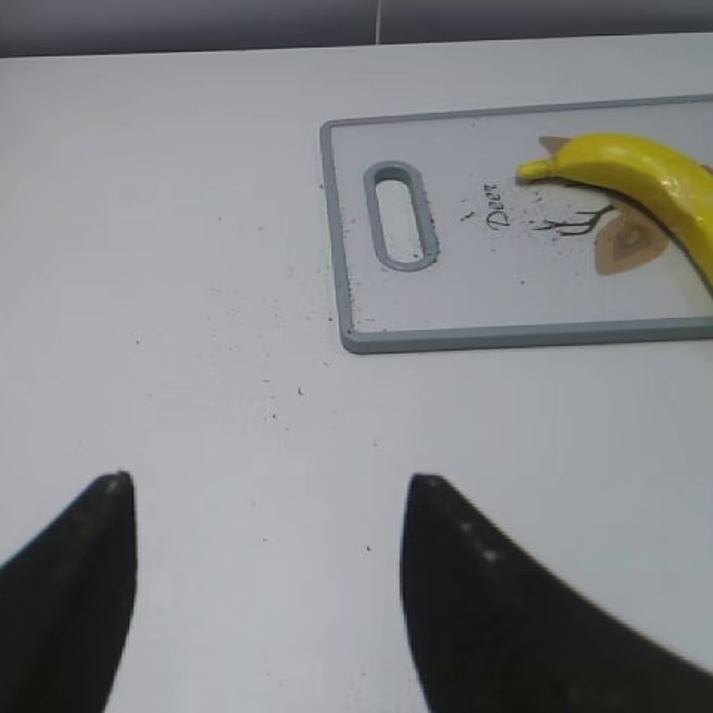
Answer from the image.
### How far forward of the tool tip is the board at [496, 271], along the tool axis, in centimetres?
34.1

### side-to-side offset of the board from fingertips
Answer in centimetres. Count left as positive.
-14.6

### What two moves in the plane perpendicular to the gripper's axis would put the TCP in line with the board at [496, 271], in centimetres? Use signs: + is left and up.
(-14.6, -5.0)

